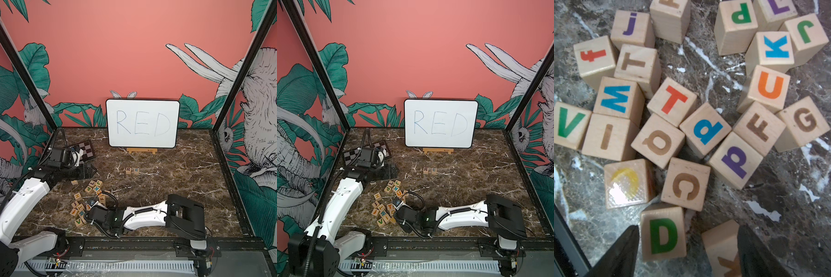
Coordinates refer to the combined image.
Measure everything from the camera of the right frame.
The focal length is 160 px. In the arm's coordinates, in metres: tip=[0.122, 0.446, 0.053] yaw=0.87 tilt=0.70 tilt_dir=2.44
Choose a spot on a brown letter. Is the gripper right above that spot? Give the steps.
Brown letter: at (723, 249)
Going straight down, the gripper lands at: (688, 225)
Error right in the picture ≈ 0.024 m
Error up in the picture ≈ -0.013 m
Picture right, in the arm's axes = (cos(yaw), sin(yaw)) = (cos(0.87), sin(0.87)) = (0.645, 0.764)
Picture up, in the arm's axes = (-sin(yaw), cos(yaw)) = (-0.764, 0.645)
Move = error right × picture right + error up × picture up = 0.024 × (0.645, 0.764) + (-0.013) × (-0.764, 0.645) = (0.025, 0.010) m
New position = tip + move = (0.122, 0.446) + (0.025, 0.010) = (0.147, 0.456) m
Length of the move = √(0.025² + 0.010²) = 0.027 m
Lined up (within 0.02 m)? 0.027 ≥ 0.02, so no
